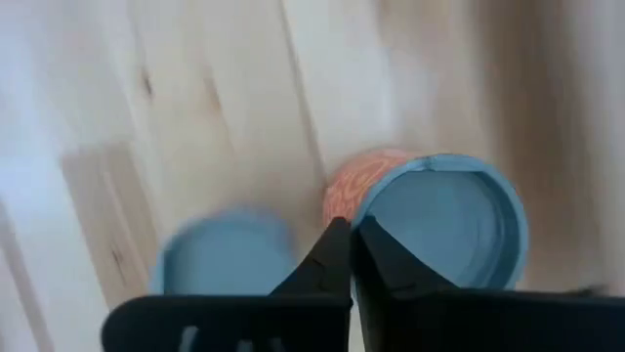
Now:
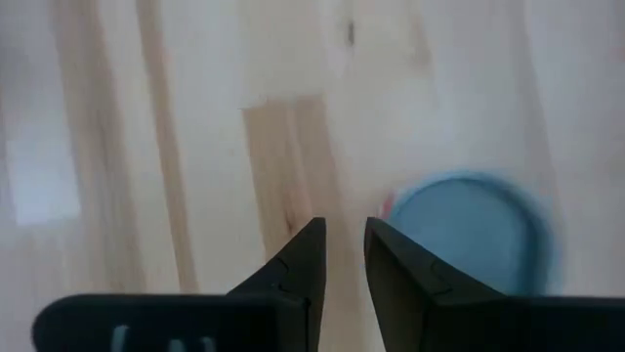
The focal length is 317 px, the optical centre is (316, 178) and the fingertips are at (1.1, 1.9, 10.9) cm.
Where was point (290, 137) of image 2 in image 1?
[106, 182]
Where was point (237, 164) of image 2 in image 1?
[64, 214]
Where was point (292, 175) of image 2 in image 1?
[113, 217]
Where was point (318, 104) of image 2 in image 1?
[127, 150]
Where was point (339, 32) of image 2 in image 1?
[135, 75]
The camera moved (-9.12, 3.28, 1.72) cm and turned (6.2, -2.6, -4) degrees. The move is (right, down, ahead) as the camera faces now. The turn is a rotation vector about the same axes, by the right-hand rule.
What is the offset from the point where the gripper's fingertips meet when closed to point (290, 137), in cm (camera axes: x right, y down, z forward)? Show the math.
In image 1: (106, 182)
Lens distortion: small
With the camera's turn undone = (106, 182) rotated by (-6.2, 2.6, 4) degrees = (124, 202)
Disparity in x = 124 − 290 = -166 px
Pixels from centre = 124 − 316 = -192 px
Depth = (focal length × move right − pixels from centre × move ahead) ÷ disparity = (317 × (-9.12) − (-192) × 1.72) ÷ (-166) = (-2891.04 − (-330.24)) ÷ (-166) = -2560.8 ÷ (-166) = 15.4 cm
Right of the camera = (x − centre x) × depth ÷ focal length = (290 − 316) × 15.4 ÷ 317 = -1.3 cm
Down from the camera = (y − centre y) × depth ÷ focal length = (137 − 178) × 15.4 ÷ 317 = -2.0 cm
Offset = (right, down, depth) − fingertips = (-1.3, -2.0, 15.4) − (1.1, 1.9, 10.9) = (-2.4, -3.9, 4.5) cm
Between the fingers? no
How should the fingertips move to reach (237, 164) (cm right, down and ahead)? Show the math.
In image 1: (64, 214)
Lens distortion: small
With the camera's turn undone = (64, 214) rotated by (-6.2, 2.6, 4) degrees = (80, 230)
Disparity in x = 80 − 237 = -157 px
Pixels from centre = 80 − 316 = -236 px
Depth = (focal length × move right − pixels from centre × move ahead) ÷ disparity = (317 × (-9.12) − (-236) × 1.72) ÷ (-157) = (-2891.04 − (-405.92)) ÷ (-157) = -2485.12 ÷ (-157) = 15.8 cm
Right of the camera = (x − centre x) × depth ÷ focal length = (237 − 316) × 15.8 ÷ 317 = -3.9 cm
Down from the camera = (y − centre y) × depth ÷ focal length = (164 − 178) × 15.8 ÷ 317 = -0.7 cm
Offset = (right, down, depth) − fingertips = (-3.9, -0.7, 15.8) − (1.1, 1.9, 10.9) = (-5.0, -2.6, 4.9) cm
Between the fingers? no
